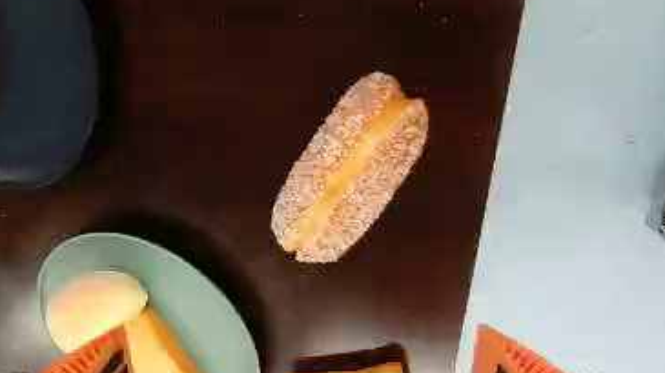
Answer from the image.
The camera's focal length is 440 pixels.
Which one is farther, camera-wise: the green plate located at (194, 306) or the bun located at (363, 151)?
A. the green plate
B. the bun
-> A
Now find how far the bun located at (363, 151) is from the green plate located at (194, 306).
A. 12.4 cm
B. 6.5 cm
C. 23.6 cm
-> C
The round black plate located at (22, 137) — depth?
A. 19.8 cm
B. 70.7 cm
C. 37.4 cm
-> C
